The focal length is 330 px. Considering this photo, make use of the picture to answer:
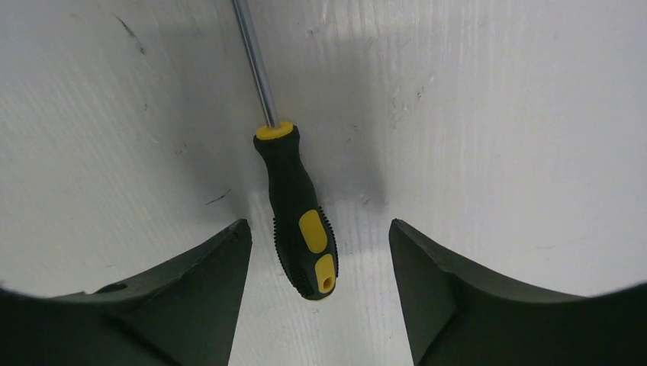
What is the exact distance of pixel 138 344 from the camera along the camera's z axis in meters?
0.059

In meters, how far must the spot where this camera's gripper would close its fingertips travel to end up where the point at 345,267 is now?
0.039

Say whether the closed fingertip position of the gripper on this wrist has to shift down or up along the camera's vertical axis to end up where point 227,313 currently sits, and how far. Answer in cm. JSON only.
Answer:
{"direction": "down", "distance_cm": 2.6}

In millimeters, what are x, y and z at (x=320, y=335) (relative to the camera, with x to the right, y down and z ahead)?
(-2, 92, 202)

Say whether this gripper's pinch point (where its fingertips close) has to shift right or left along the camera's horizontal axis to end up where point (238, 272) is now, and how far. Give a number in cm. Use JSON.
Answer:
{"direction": "left", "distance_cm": 3.1}

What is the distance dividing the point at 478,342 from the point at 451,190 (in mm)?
102

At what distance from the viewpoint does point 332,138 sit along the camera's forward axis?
13.7 centimetres

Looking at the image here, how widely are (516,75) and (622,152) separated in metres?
0.079

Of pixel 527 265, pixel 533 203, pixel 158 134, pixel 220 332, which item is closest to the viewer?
pixel 220 332

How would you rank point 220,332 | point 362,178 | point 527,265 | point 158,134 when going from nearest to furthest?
1. point 220,332
2. point 158,134
3. point 362,178
4. point 527,265

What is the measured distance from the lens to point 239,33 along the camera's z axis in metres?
0.114

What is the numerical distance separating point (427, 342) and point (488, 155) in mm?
94

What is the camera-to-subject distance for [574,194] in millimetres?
170

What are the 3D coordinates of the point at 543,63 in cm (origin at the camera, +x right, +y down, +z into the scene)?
(9.0, -5.0, 13.2)

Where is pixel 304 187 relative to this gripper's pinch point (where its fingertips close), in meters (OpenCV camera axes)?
(-0.006, -0.017, -0.018)

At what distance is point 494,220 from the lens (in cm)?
17.2

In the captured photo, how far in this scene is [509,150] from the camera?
0.151 metres

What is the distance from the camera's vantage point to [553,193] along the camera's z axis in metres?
0.168

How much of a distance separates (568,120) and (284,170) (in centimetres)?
13.0

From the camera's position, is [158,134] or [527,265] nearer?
[158,134]

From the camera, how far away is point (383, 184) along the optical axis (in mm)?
152

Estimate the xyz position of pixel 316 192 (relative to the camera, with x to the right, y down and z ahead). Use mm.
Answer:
(-3, 3, 149)

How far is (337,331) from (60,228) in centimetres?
15.5

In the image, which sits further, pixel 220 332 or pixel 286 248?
pixel 286 248

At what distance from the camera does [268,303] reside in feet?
0.597

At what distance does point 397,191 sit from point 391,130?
1.24 inches

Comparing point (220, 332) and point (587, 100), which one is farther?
point (587, 100)
